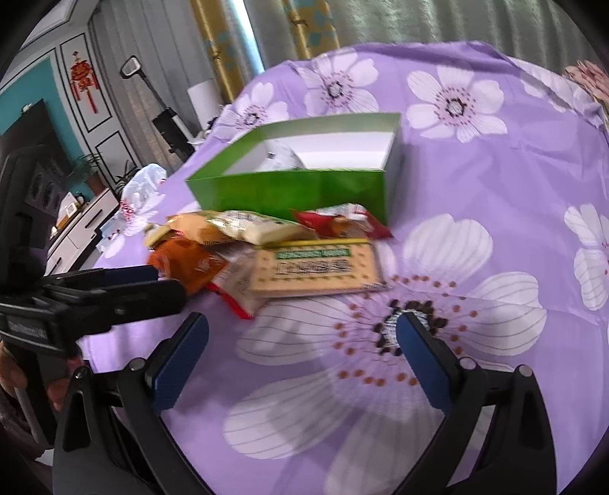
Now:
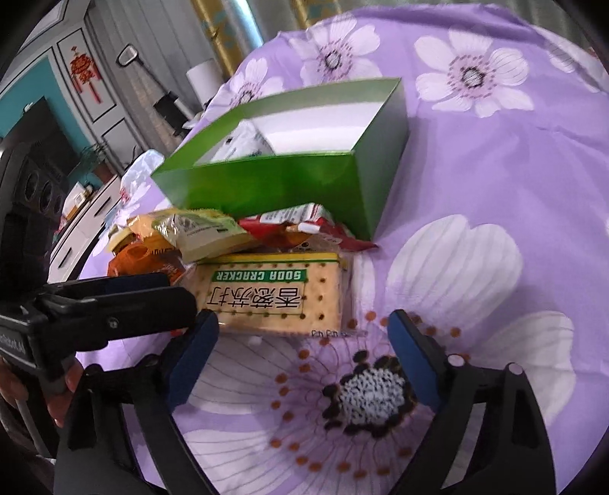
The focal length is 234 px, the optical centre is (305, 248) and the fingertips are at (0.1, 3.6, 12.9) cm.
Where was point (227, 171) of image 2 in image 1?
[268, 181]
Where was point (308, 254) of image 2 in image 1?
[347, 239]
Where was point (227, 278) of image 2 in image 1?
[289, 256]
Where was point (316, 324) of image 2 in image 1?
[364, 281]
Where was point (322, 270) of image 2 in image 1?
[360, 249]
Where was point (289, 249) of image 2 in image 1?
[331, 237]
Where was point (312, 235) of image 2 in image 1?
[354, 225]
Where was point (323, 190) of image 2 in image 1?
[353, 196]
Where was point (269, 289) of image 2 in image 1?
[325, 262]
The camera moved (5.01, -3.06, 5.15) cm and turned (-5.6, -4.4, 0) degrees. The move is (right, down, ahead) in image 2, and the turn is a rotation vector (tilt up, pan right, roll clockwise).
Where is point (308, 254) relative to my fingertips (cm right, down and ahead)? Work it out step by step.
Same point in image 1: (347, 239)
Lens distortion: small
Corrected for the turn = (347, 239) rotated by (5.6, 4.4, 0) degrees = (366, 216)
Shift in x = 366 - 308 = 58 px
Pixels from centre = 366 - 305 = 61 px
Depth = (focal length · move right - pixels from centre · move ahead) / shift = (234 · 5.01 - 61 · 5.15) / 58 = (1172.34 - 314.15) / 58 = 858.19 / 58 = 14.8 cm
Right of the camera = (x - centre x) · depth / focal length = (308 - 305) · 14.8 / 234 = 0.2 cm
Down from the camera = (y - centre y) · depth / focal length = (254 - 248) · 14.8 / 234 = 0.4 cm
Offset = (right, down, depth) - fingertips = (0.2, 0.4, 14.8) - (0.1, 3.6, 12.9) = (0.1, -3.2, 1.9) cm
Between the fingers? no
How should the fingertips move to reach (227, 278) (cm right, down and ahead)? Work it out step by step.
Same point in image 1: (289, 256)
Lens distortion: small
Corrected for the turn = (289, 256) rotated by (5.6, 4.4, 0) degrees = (307, 233)
Shift in x = 307 - 227 = 80 px
Pixels from centre = 307 - 305 = 2 px
Depth = (focal length · move right - pixels from centre · move ahead) / shift = (234 · 5.01 - 2 · 5.15) / 80 = (1172.34 - 10.3) / 80 = 1162.04 / 80 = 14.5 cm
Right of the camera ≈ -5.1 cm
Down from the camera ≈ 1.9 cm
Offset = (right, down, depth) - fingertips = (-5.1, 1.9, 14.5) - (0.1, 3.6, 12.9) = (-5.2, -1.7, 1.6) cm
Between the fingers? no
